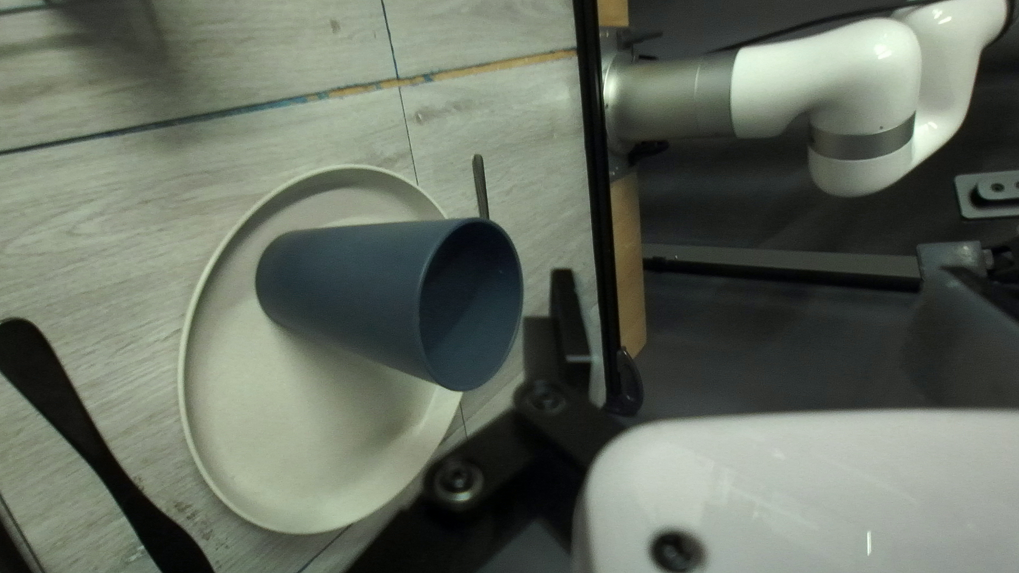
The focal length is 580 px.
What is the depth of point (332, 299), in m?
0.301
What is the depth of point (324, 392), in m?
0.401
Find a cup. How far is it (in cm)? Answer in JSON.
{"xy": [360, 293], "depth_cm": 28.4}
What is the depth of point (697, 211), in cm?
101.6
